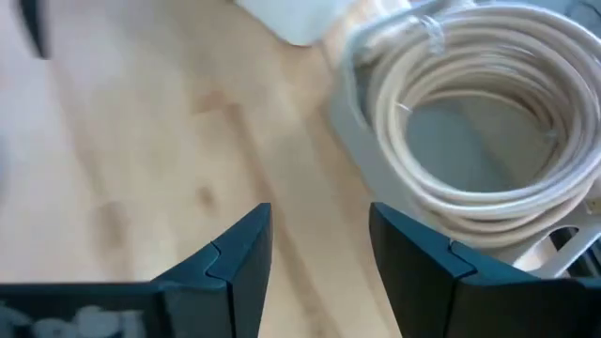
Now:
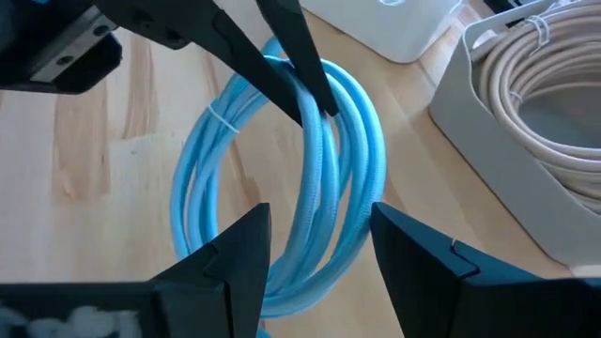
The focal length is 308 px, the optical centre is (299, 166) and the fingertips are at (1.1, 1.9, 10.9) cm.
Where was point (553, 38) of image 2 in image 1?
[449, 45]
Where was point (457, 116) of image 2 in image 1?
[346, 126]
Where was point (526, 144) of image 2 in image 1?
[399, 181]
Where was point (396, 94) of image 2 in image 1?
[291, 85]
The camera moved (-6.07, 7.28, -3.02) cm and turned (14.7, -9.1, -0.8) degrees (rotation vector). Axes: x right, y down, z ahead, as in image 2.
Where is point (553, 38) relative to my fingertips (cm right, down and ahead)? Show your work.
Same point in image 1: (449, 45)
Lens distortion: small
Corrected for the turn = (449, 45) rotated by (-14.7, 9.1, 0.8) degrees = (504, 125)
Disparity in y = 125 - 38 = 87 px
Pixels from centre = 125 - 166 = -41 px
Depth = (focal length × move down - pixels from centre × move ahead) / disparity = (308 × 7.28 - (-41) × (-3.02)) / 87 = (2242.24 - 123.82) / 87 = 2118.42 / 87 = 24.3 cm
Right of the camera ≈ 20.3 cm
Down from the camera ≈ -10.3 cm
From the fingertips = (right, down, depth) - fingertips = (20.3, -10.3, 24.3) - (1.1, 1.9, 10.9) = (19.2, -12.2, 13.4) cm
Between the fingers? no
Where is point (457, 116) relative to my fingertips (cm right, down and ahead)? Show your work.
Same point in image 1: (346, 126)
Lens distortion: small
Corrected for the turn = (346, 126) rotated by (-14.7, 9.1, 0.8) degrees = (398, 207)
Disparity in y = 207 - 116 = 91 px
Pixels from centre = 207 - 166 = 41 px
Depth = (focal length × move down - pixels from centre × move ahead) / disparity = (308 × 7.28 - 41 × (-3.02)) / 91 = (2242.24 - (-123.82)) / 91 = 2366.06 / 91 = 26.0 cm
Right of the camera ≈ 13.6 cm
Down from the camera ≈ -4.2 cm
From the fingertips = (right, down, depth) - fingertips = (13.6, -4.2, 26.0) - (1.1, 1.9, 10.9) = (12.5, -6.1, 15.1) cm
Between the fingers? no
